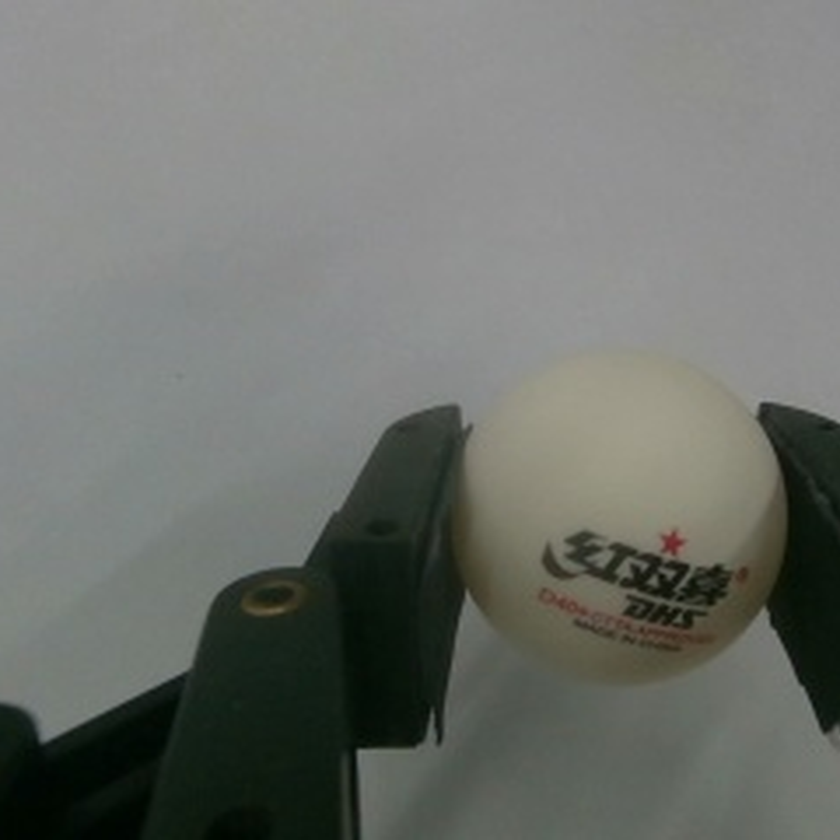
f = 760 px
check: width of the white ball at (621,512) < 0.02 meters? No
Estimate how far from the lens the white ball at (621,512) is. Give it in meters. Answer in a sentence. The distance between the lens and the white ball at (621,512) is 0.068 meters.
